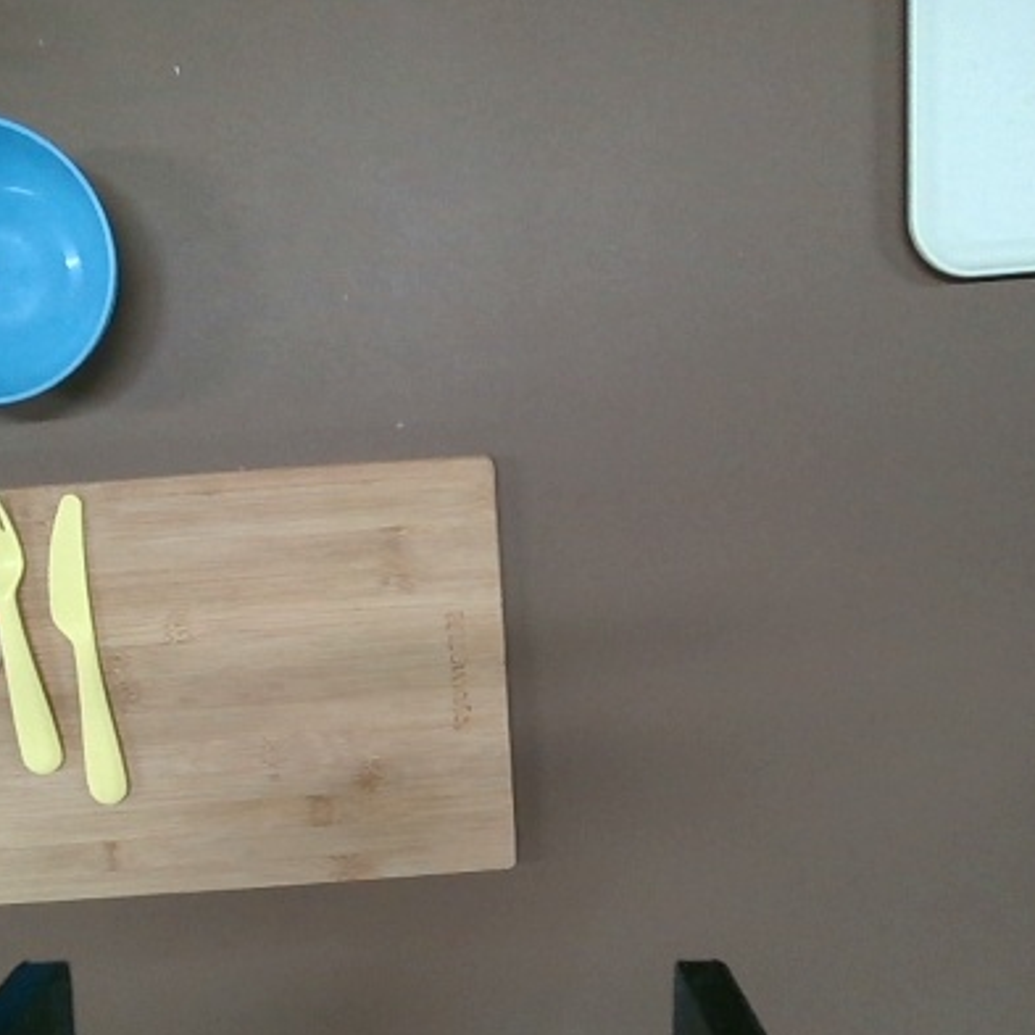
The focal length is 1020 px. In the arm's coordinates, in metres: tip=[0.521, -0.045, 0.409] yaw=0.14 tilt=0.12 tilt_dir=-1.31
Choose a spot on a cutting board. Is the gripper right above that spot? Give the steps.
Cutting board: at (301, 620)
Spot straight below the gripper: (409, 558)
Gap right in the picture ≈ -0.060 m
Gap up in the picture ≈ -0.033 m
Picture right, in the arm's axes = (cos(yaw), sin(yaw)) = (cos(0.14), sin(0.14)) = (0.990, 0.140)
Picture up, in the arm's axes = (-sin(yaw), cos(yaw)) = (-0.140, 0.990)
Move = gap right × picture right + gap up × picture up = -0.060 × (0.990, 0.140) + (-0.033) × (-0.140, 0.990) = (-0.055, -0.041) m
Goal = tip + move = (0.521, -0.045) + (-0.055, -0.041) = (0.466, -0.086) m
Distance to move = √((-0.055)² + (-0.041)²) = 0.069 m
Lined up (within 0.02 m)? 0.069 ≥ 0.02, so no
